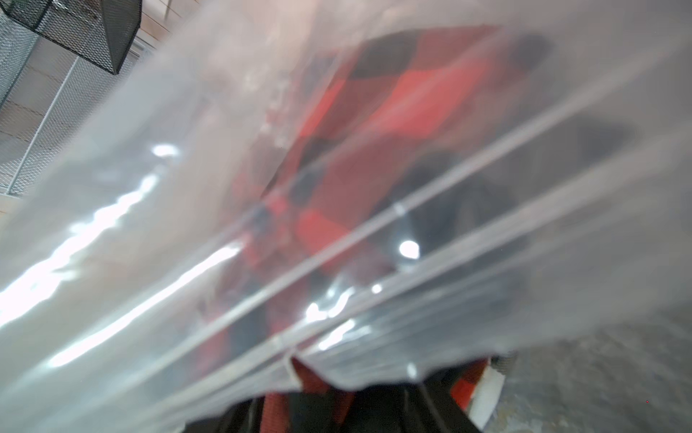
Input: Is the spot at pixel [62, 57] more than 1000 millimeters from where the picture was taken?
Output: nope
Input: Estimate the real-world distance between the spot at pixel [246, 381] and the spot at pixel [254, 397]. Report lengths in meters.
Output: Around 0.006 meters.
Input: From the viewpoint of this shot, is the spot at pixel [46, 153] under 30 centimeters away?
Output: nope
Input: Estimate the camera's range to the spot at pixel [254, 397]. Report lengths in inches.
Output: I'd say 2.7 inches.
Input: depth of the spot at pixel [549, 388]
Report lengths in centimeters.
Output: About 11.0 centimeters from the camera.
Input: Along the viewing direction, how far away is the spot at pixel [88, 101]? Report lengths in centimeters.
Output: Roughly 50.9 centimeters from the viewpoint.
